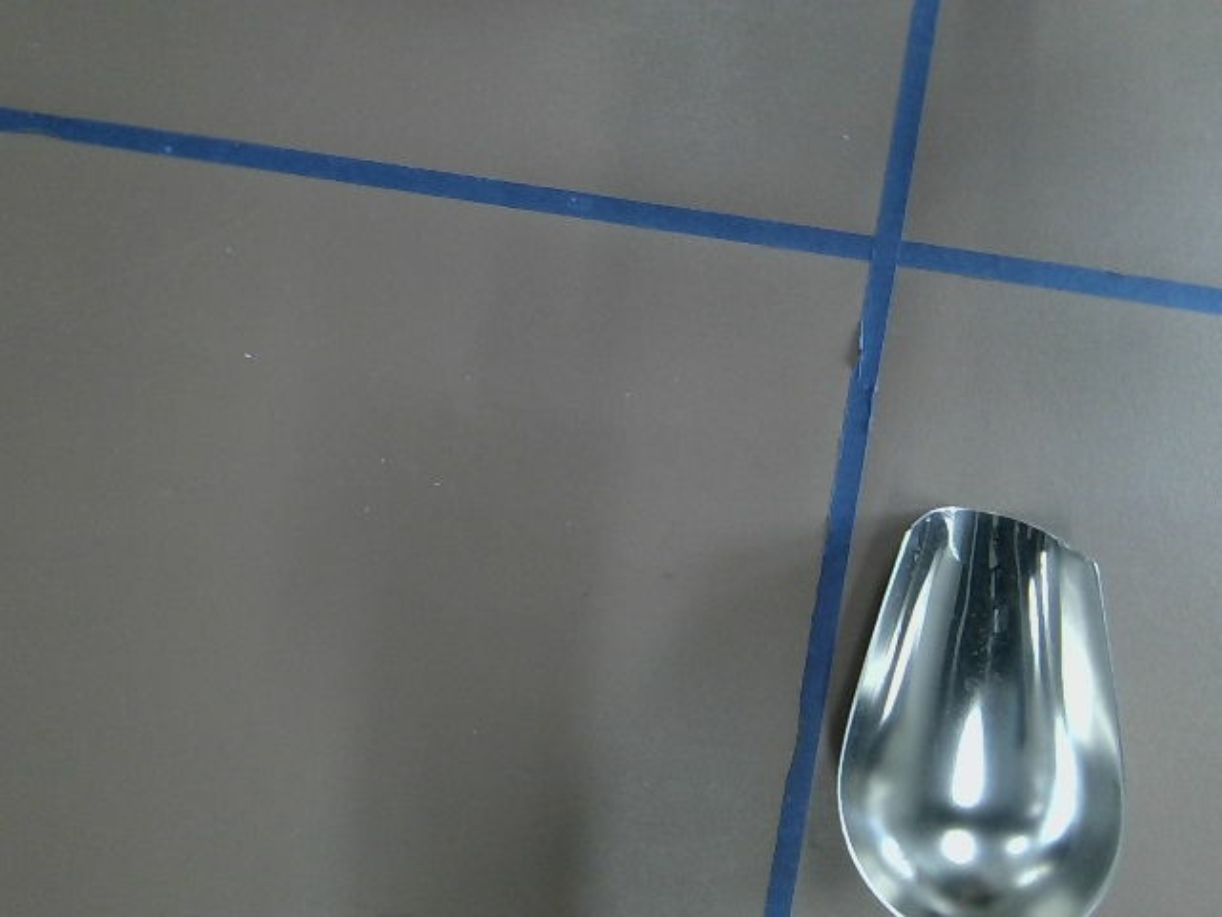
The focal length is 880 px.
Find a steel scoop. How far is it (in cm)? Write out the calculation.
Pixel: (982, 774)
Edges: (852, 712), (1116, 712)
Span in the image = 1116 - 852 = 264 px
Actual span ≈ 9.3 cm
Depth = focal length * actual span / span in the image = 880 * 9.3 / 264 = 31.0 cm
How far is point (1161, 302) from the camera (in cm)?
33.6
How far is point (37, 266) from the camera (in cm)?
35.4
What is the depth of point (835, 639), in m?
0.339
